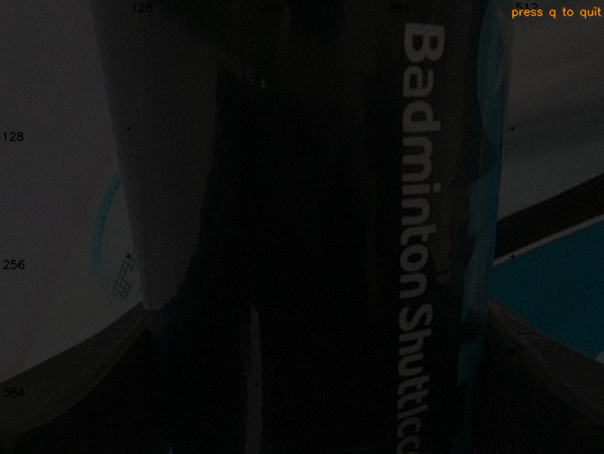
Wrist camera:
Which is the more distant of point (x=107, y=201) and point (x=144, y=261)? point (x=107, y=201)
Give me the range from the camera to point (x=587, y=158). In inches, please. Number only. 13
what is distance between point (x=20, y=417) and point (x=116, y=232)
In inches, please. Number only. 24
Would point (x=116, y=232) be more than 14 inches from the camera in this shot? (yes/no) yes
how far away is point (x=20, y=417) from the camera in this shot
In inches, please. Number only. 3
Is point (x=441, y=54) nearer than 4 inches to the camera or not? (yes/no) yes
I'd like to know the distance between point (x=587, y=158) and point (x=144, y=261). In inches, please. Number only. 12
